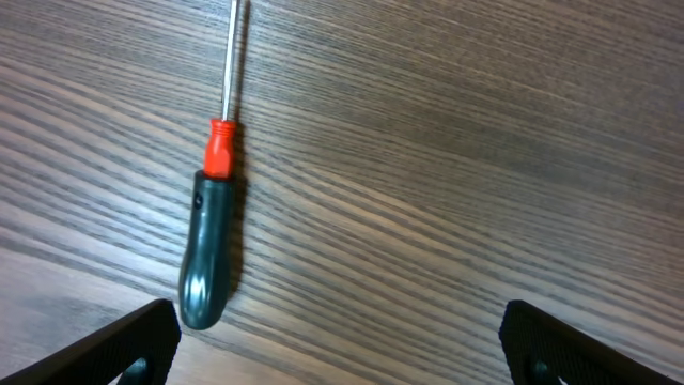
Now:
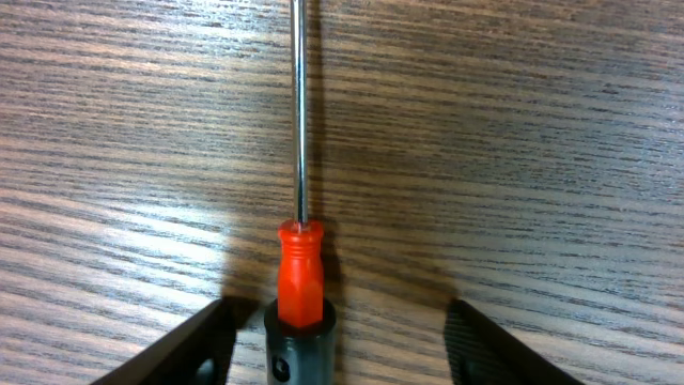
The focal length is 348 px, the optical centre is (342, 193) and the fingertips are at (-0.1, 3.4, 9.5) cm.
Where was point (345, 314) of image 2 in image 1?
[248, 192]
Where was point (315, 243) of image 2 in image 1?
[230, 129]
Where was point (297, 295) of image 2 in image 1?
[215, 156]
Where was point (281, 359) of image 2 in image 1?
[199, 195]
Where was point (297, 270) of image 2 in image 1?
[217, 142]
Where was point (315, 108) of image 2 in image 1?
[240, 59]
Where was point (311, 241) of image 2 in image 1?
[228, 127]
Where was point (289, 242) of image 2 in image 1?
[215, 125]
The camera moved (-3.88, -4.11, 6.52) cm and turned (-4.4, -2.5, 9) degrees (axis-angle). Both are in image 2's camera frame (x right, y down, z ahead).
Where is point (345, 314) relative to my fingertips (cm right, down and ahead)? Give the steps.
Match in image 1: (248, 192)
Lens distortion: small
With the camera's turn undone = (248, 192) rotated by (4.4, 2.5, -9) degrees = (263, 179)
Shift in y = 179 - 314 = -135 px
Pixels from centre = 179 - 193 = -14 px
Depth = (focal length * move down - pixels from centre * move ahead) / shift = (348 * (-4.11) - (-14) * 6.52) / (-135) = (-1430.28 - (-91.28)) / (-135) = -1339 / (-135) = 9.9 cm
Right of the camera = (x - centre x) * depth / focal length = (345 - 342) * 9.9 / 348 = 0.1 cm
Down from the camera = (y - centre y) * depth / focal length = (314 - 193) * 9.9 / 348 = 3.4 cm
Offset = (right, down, depth) - fingertips = (0.1, 3.4, 9.9) - (-0.1, 3.4, 9.5) = (0.2, 0.0, 0.4) cm
Between the fingers? yes
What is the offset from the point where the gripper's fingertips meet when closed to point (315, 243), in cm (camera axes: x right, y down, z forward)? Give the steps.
Match in image 1: (230, 129)
Lens distortion: small
With the camera's turn undone = (230, 129) rotated by (4.4, 2.5, -9) degrees = (234, 119)
Shift in y = 119 - 243 = -124 px
Pixels from centre = 119 - 193 = -74 px
Depth = (focal length * move down - pixels from centre * move ahead) / shift = (348 * (-4.11) - (-74) * 6.52) / (-124) = (-1430.28 - (-482.48)) / (-124) = -947.8 / (-124) = 7.6 cm
Right of the camera = (x - centre x) * depth / focal length = (315 - 342) * 7.6 / 348 = -0.6 cm
Down from the camera = (y - centre y) * depth / focal length = (243 - 193) * 7.6 / 348 = 1.1 cm
Offset = (right, down, depth) - fingertips = (-0.6, 1.1, 7.6) - (-0.1, 3.4, 9.5) = (-0.5, -2.3, -1.9) cm
Between the fingers? no
